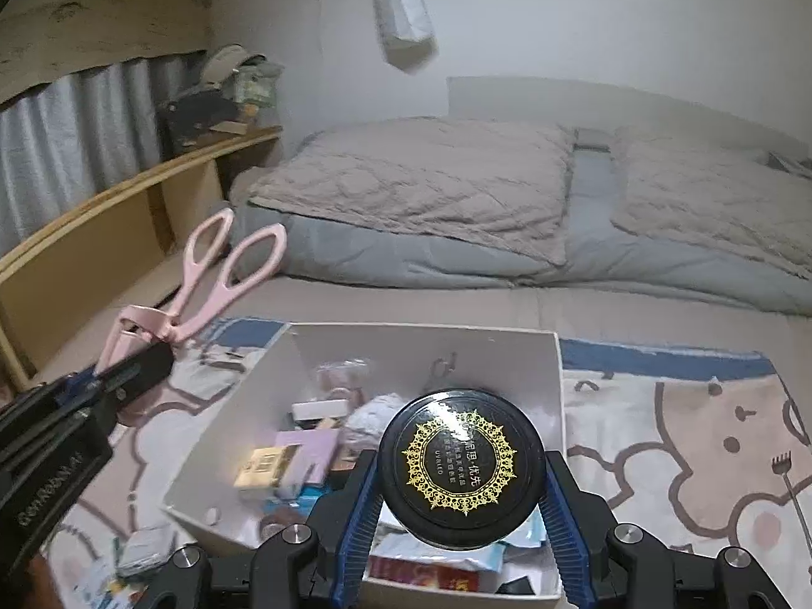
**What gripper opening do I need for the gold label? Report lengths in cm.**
3.0

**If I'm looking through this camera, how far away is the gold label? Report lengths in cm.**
10.5

